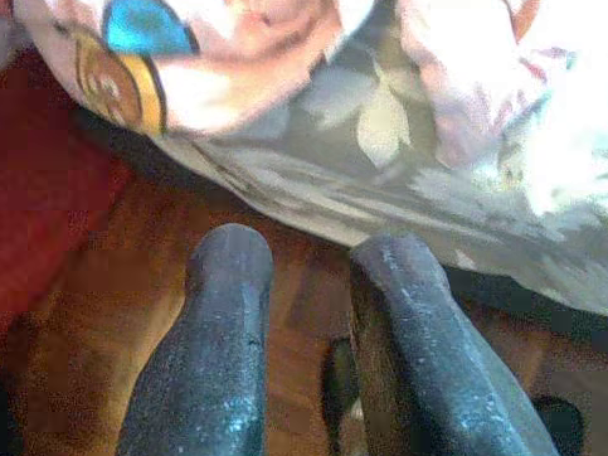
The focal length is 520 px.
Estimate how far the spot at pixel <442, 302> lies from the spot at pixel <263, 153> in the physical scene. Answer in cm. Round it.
29

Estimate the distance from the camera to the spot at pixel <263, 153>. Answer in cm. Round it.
35

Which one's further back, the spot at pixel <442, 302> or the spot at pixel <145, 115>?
spot at pixel <145, 115>

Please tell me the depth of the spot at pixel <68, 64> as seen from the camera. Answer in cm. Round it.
29

